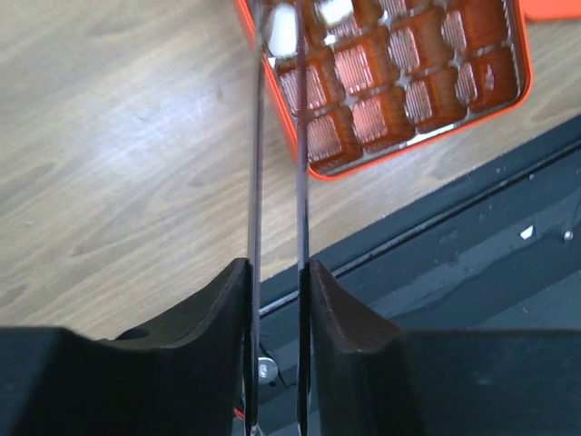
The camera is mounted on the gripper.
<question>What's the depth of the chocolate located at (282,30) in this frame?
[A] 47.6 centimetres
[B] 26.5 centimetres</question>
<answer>B</answer>
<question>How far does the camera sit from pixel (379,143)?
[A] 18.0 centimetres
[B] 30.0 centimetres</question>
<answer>B</answer>
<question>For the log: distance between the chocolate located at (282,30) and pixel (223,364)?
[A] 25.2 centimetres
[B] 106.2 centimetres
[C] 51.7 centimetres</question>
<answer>A</answer>
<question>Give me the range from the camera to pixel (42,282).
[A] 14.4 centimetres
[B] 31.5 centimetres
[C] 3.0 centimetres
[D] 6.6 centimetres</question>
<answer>B</answer>
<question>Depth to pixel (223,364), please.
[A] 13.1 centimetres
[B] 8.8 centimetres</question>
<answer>B</answer>
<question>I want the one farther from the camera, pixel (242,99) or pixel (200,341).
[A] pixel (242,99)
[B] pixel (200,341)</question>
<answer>A</answer>
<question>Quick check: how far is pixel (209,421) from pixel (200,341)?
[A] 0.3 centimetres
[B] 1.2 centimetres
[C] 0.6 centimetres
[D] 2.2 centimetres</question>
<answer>D</answer>
